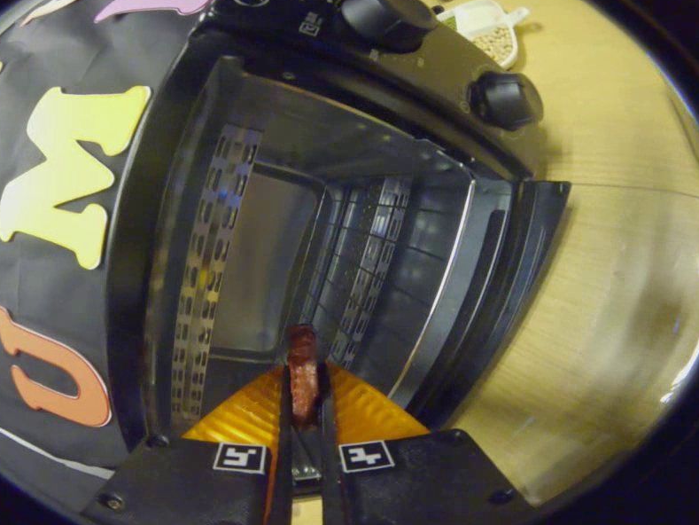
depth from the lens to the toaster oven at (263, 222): 27.1 cm
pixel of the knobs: (504, 99)
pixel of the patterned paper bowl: Patterned paper bowl not visible
